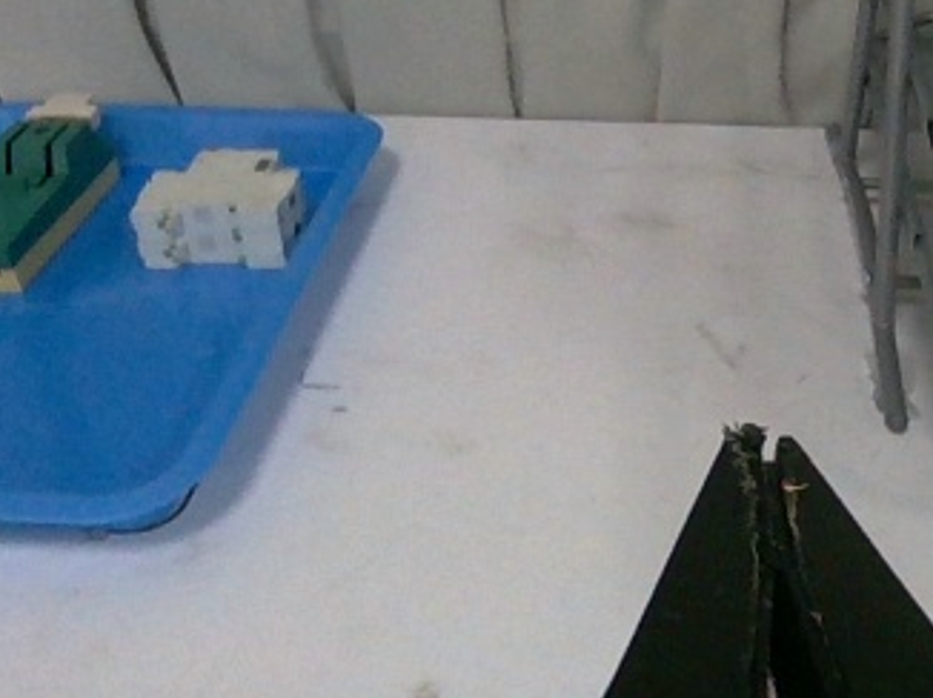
1. Work out which of the green-topped beige block at (21, 207) and the rack at (902, 90) is closer to the camera. Answer in JSON.
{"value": "rack"}
2. Please check if the white blocky component at (218, 213)'s width goes beyond 10 centimetres. Answer in JSON.
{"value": false}
3. How far off is the white blocky component at (218, 213) from whoever took this picture? Report lengths in cm. Roughly is fine. Answer in JSON.
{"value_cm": 58}
